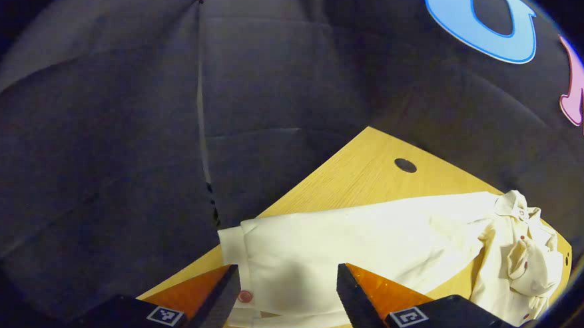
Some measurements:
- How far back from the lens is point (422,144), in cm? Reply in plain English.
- That's 48.4 cm.
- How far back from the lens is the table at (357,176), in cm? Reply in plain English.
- That's 38.1 cm.
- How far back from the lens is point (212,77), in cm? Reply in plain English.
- That's 42.7 cm.
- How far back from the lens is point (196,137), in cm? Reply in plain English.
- That's 48.1 cm.
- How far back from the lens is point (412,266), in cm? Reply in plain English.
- That's 22.7 cm.
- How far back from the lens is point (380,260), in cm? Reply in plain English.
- That's 23.7 cm.
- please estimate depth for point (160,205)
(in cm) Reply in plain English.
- It's about 49.2 cm away.
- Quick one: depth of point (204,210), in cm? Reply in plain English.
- The camera is 59.0 cm from point (204,210).
